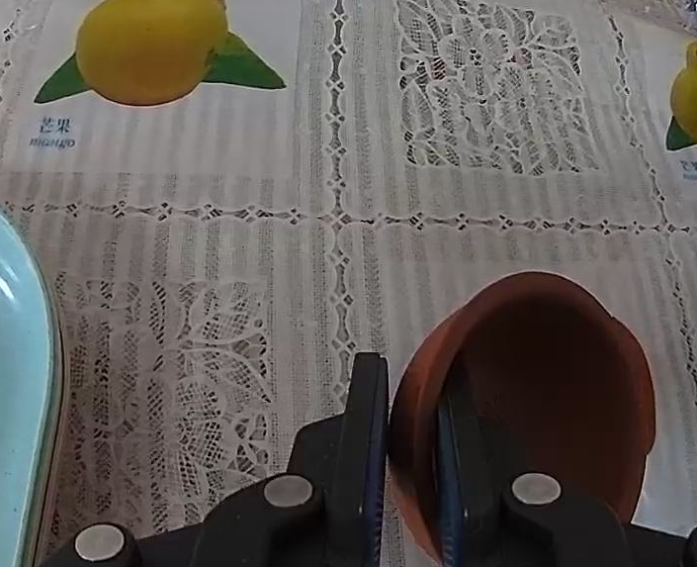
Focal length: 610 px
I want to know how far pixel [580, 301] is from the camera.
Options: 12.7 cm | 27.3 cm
12.7 cm
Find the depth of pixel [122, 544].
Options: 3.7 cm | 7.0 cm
7.0 cm
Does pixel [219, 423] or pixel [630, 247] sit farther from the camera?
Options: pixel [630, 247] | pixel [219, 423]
pixel [630, 247]
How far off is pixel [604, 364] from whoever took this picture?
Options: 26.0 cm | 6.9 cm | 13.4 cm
13.4 cm
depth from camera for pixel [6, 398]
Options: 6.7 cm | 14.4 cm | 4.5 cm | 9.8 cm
14.4 cm
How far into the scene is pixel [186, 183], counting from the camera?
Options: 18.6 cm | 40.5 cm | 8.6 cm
18.6 cm
